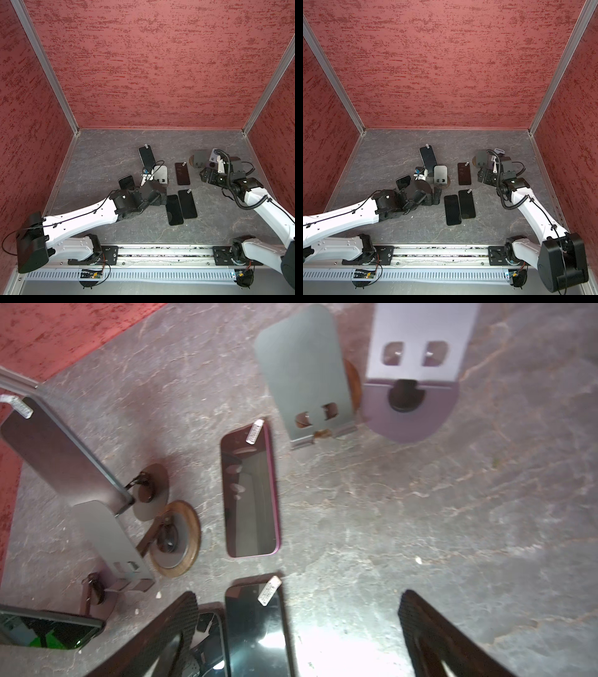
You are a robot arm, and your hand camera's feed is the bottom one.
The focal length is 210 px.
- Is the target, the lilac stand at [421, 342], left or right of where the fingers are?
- Right
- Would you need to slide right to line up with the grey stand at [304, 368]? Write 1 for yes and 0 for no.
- 1
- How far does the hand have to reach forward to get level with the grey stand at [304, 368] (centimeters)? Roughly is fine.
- Roughly 14 centimeters
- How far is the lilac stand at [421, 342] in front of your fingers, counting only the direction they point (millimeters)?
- Roughly 103 millimeters
